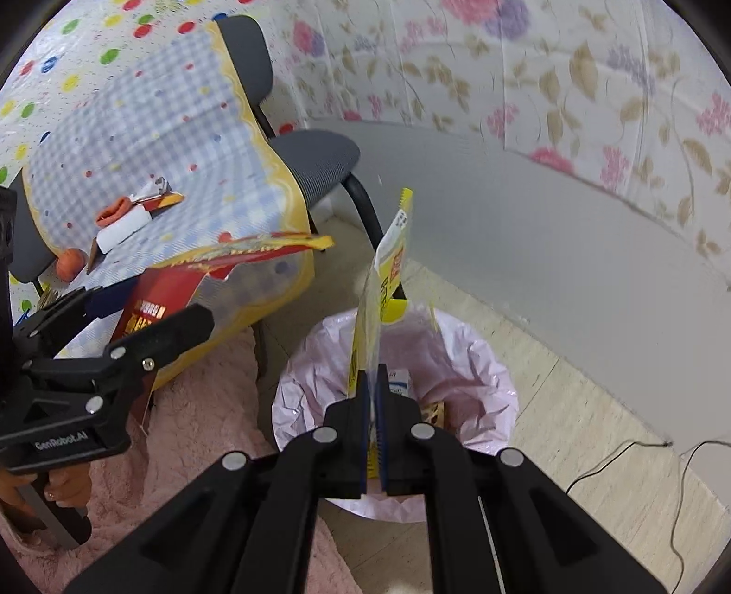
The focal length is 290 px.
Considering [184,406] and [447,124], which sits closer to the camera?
[184,406]

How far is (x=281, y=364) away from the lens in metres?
0.69

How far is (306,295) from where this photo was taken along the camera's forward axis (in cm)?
83.8

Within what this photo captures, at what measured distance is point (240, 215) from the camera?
0.27 meters

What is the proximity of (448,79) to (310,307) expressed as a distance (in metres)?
0.66

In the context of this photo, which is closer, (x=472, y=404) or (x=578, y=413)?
(x=472, y=404)

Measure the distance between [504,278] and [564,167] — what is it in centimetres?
30.7

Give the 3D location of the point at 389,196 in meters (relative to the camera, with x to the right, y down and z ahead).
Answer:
(0.065, -0.273, 0.745)

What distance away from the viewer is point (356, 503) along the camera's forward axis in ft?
0.76

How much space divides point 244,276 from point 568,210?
47.3 centimetres

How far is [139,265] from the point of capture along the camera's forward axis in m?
0.25

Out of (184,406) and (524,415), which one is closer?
(184,406)

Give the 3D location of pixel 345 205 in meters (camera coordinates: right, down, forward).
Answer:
(-0.072, -0.324, 0.972)

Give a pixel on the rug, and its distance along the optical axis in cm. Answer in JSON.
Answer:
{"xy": [191, 456], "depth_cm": 22.1}

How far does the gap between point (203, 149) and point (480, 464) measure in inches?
25.78

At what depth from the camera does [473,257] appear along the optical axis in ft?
2.07

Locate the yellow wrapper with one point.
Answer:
[384,293]

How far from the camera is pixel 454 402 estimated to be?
36.0cm

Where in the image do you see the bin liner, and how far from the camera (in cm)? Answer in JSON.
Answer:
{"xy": [465, 363], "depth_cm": 34.6}

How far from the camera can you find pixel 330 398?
0.40m
